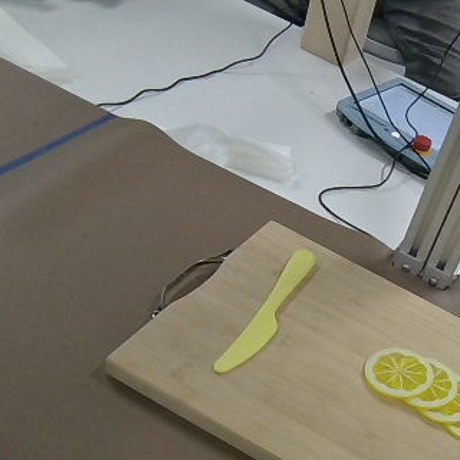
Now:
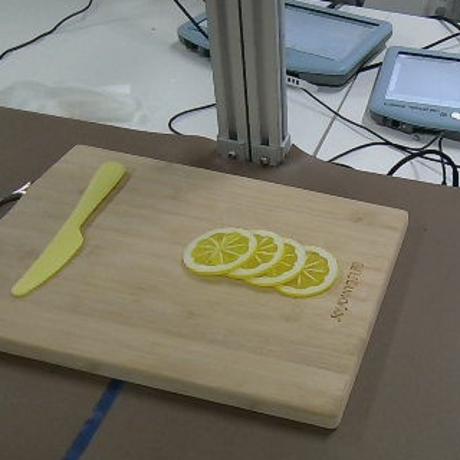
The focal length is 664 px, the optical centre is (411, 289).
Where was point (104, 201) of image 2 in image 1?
[295, 290]
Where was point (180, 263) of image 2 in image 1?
[361, 376]
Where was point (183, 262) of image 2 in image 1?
[364, 375]
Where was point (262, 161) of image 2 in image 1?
[430, 281]
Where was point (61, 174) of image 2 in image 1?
[257, 250]
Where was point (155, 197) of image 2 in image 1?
[340, 297]
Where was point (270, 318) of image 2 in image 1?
[440, 457]
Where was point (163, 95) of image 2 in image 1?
[315, 164]
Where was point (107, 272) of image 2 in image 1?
[296, 367]
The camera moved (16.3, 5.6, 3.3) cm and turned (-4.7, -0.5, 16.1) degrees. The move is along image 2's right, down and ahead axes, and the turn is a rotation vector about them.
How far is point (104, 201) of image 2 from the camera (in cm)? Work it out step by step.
In image 1: (295, 290)
Lens distortion: small
With the camera's turn undone = (295, 290) rotated by (4.7, 0.5, -16.1) degrees = (298, 268)
Parallax in x = 298 − 104 = 194 px
Pixels from centre = 298 − 411 = -113 px
Depth = (focal length × move right − pixels from centre × move ahead) ÷ parallax = (664 × 16.3 − (-113) × 3.3) ÷ 194 = (10823.2 − (-372.9)) ÷ 194 = 11196.1 ÷ 194 = 57.7 cm
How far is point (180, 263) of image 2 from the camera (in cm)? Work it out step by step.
In image 1: (361, 376)
Lens distortion: small
With the camera's turn undone = (361, 376) rotated by (4.7, 0.5, -16.1) degrees = (385, 331)
Parallax in x = 385 − 180 = 205 px
Pixels from centre = 385 − 411 = -26 px
Depth = (focal length × move right − pixels from centre × move ahead) ÷ parallax = (664 × 16.3 − (-26) × 3.3) ÷ 205 = (10823.2 − (-85.8)) ÷ 205 = 10909 ÷ 205 = 53.2 cm
